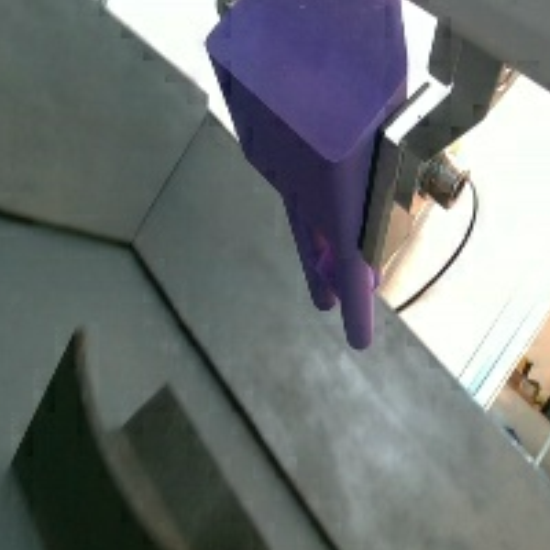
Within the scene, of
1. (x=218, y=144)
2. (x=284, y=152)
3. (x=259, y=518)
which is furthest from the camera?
(x=218, y=144)

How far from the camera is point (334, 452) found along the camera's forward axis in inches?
16.81

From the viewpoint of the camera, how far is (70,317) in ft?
1.226

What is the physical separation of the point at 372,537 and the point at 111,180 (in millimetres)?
400

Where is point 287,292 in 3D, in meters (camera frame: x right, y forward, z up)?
(0.015, 0.513, -0.016)

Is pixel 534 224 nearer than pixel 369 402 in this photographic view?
No

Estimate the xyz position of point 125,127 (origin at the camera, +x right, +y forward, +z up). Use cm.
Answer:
(-18.1, 52.4, 13.4)

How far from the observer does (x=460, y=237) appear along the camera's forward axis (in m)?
0.580

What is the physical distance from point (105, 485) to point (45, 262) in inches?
9.60

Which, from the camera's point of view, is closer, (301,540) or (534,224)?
(301,540)

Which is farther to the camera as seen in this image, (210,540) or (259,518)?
(259,518)

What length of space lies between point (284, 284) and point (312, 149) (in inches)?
16.21

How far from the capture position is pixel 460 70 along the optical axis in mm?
88

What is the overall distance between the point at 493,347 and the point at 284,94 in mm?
499

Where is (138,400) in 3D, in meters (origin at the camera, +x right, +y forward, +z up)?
(-0.112, 0.360, -0.077)

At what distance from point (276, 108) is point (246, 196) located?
0.473 m

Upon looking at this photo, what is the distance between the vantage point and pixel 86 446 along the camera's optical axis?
223 millimetres

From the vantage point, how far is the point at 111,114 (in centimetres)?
50.6

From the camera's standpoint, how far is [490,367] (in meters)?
0.519

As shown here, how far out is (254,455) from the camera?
417 mm

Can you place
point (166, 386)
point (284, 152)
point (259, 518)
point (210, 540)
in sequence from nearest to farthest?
point (284, 152)
point (210, 540)
point (166, 386)
point (259, 518)

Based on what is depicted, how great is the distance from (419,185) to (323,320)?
1.298 feet

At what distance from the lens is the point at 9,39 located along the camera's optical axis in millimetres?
405
